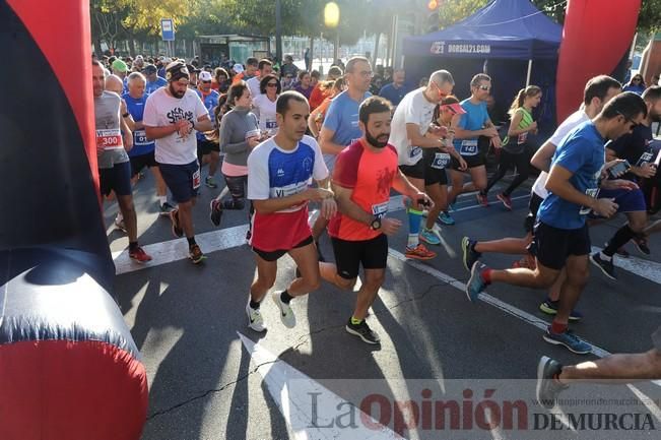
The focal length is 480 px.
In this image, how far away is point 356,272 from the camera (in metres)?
3.64

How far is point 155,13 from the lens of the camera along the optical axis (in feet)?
73.0

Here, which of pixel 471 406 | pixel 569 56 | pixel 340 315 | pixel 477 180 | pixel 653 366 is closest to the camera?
pixel 653 366

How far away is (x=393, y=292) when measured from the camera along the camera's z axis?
4.61 m

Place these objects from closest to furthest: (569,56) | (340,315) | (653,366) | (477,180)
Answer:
(653,366) < (340,315) < (477,180) < (569,56)

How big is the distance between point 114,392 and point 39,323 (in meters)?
0.45

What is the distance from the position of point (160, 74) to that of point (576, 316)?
15.3 metres

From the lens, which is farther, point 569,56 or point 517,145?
point 569,56

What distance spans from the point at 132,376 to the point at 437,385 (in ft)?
6.46

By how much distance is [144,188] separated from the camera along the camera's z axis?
8016 millimetres

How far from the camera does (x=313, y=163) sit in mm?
3545

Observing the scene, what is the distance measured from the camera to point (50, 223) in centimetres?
276

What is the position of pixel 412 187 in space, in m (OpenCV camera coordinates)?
(0.63, -0.25, 3.69)

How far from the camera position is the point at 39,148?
2.70 m

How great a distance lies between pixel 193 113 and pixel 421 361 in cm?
333

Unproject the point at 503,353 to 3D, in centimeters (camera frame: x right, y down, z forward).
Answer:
(131, 101, 368)

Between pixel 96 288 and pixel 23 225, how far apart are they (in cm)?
56

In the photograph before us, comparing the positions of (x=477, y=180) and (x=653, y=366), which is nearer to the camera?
(x=653, y=366)

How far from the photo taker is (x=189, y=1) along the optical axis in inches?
1051

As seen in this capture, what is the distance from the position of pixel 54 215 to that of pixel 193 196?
2.35 meters

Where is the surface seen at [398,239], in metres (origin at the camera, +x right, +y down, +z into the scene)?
(0.83, 0.24, 5.95)

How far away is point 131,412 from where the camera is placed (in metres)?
2.28

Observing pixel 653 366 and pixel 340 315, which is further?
pixel 340 315
